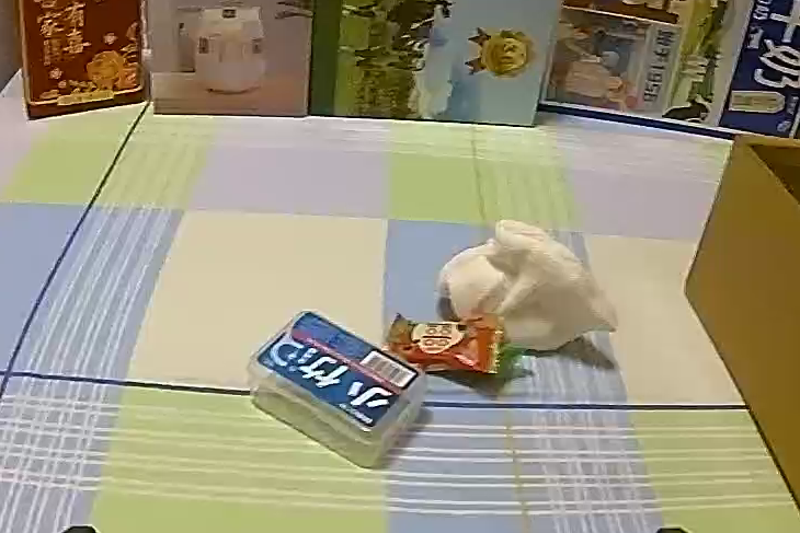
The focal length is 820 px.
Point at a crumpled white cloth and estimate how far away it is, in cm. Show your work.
Pixel: (529, 284)
Opposite edges: (482, 243), (564, 347)
Size in the image = √((564 - 482)² + (347 - 243)²) = 132 px
True size ≈ 7.7 cm
Depth = focal length × true size / size in the image = 820 × 7.7 / 132 = 47.8 cm
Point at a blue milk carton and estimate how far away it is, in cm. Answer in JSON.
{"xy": [701, 20], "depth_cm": 63.9}
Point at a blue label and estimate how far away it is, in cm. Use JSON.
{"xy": [336, 387], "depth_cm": 39.9}
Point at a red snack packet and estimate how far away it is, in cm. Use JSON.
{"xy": [446, 343], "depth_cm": 44.5}
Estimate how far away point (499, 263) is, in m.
0.45
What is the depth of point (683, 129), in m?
0.71
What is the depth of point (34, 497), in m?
0.36
